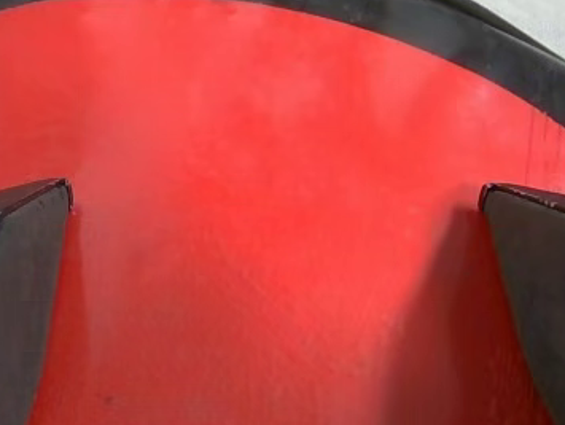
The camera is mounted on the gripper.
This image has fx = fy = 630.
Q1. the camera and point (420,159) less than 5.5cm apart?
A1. nope

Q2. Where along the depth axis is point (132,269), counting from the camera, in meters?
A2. 0.100

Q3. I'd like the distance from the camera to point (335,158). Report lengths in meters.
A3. 0.112

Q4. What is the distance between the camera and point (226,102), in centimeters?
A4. 11.5

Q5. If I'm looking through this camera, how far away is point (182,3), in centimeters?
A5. 12.3

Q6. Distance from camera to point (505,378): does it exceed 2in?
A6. yep

